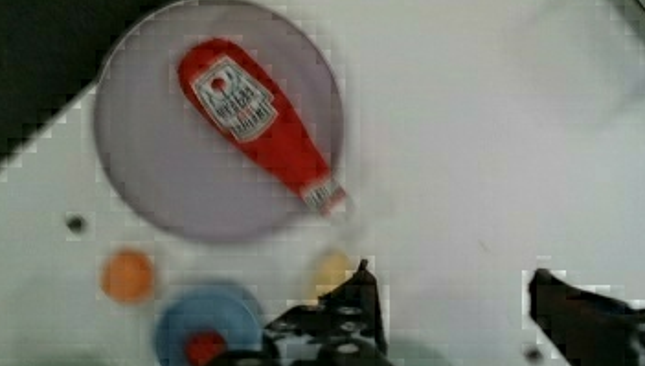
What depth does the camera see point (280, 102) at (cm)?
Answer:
Somewhere near 53.8 cm.
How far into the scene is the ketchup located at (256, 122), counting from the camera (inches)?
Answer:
I'd estimate 20.9 in.
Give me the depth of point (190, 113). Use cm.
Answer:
Estimated at 54.9 cm.
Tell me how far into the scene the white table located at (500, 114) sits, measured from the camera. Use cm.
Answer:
The camera is 57.1 cm from the white table located at (500, 114).
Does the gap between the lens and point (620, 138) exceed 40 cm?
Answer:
Yes
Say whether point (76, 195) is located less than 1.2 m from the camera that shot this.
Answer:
Yes
